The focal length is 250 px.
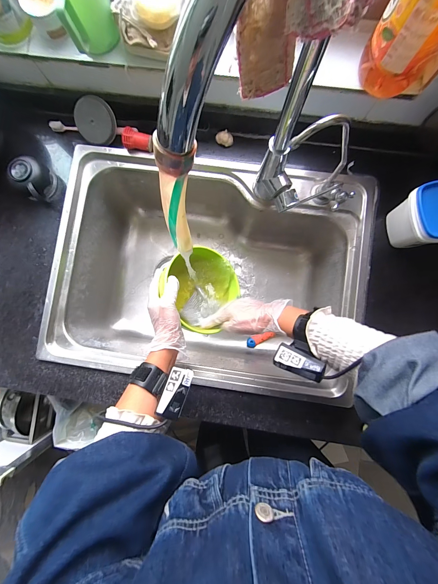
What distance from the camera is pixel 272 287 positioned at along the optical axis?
2.285 ft

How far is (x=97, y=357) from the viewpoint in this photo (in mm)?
501

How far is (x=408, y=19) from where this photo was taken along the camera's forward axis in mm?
301

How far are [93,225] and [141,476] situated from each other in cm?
50.0

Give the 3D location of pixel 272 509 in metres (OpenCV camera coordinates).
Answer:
(0.046, 0.187, 0.218)

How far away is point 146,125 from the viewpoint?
0.520 meters

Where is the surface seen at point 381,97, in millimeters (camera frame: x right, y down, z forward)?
(262, -313, 408)

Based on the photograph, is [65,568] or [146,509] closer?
[65,568]

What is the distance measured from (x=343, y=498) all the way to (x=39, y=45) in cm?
74.0

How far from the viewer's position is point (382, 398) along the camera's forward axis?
0.915 ft

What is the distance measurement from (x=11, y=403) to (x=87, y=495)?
59.1cm

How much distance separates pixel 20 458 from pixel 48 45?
34.63 inches

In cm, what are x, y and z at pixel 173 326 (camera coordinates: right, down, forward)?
(-7.3, 5.5, 40.4)

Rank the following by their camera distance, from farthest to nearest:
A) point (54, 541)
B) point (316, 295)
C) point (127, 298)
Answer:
point (127, 298)
point (316, 295)
point (54, 541)

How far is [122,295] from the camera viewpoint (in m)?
0.714

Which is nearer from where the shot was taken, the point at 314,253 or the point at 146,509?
the point at 146,509

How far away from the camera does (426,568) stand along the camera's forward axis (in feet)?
0.478

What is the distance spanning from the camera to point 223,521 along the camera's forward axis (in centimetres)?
21.8

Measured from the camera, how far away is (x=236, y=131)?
518 millimetres

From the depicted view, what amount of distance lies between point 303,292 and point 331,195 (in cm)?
27.5

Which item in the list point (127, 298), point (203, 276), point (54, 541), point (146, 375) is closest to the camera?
point (54, 541)

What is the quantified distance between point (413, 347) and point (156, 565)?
1.023 feet

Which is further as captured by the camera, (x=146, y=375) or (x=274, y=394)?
(x=274, y=394)
